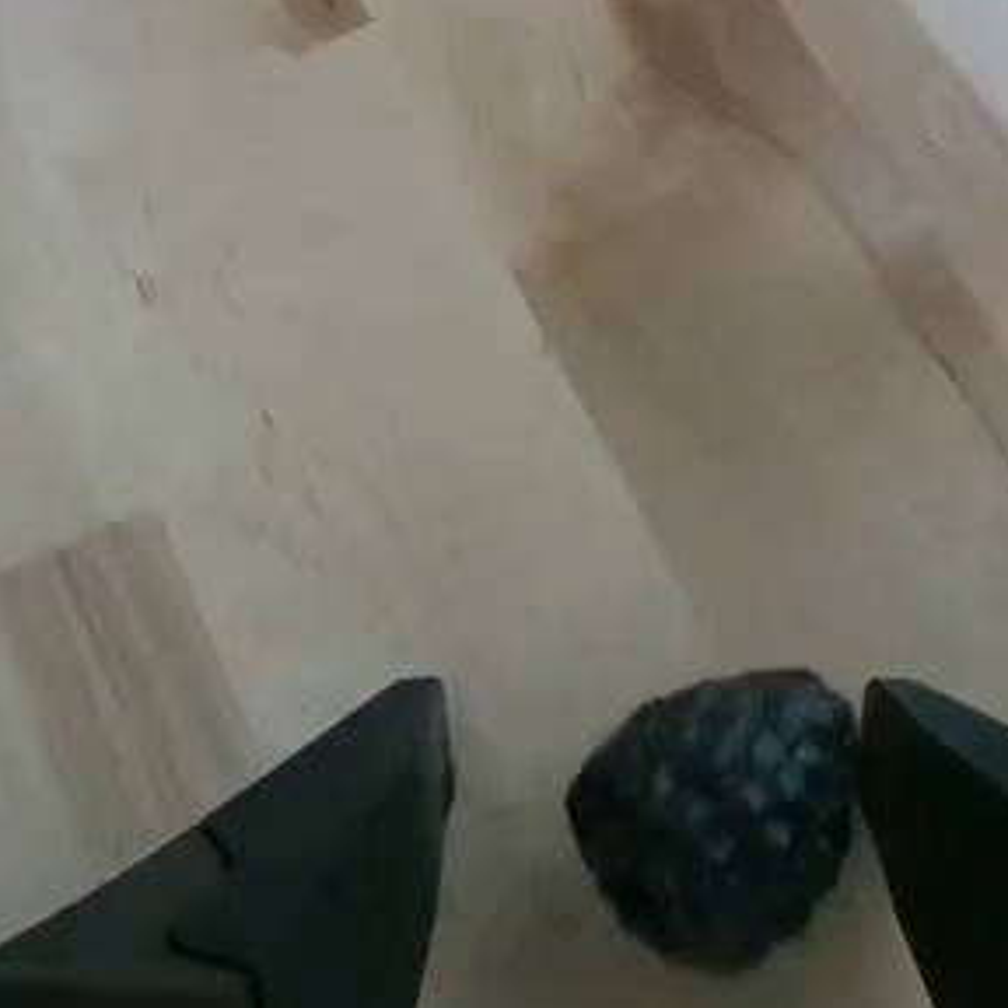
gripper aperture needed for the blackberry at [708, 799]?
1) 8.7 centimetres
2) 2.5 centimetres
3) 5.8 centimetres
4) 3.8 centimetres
2

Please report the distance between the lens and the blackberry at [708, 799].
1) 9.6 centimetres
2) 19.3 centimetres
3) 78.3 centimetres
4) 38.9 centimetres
1

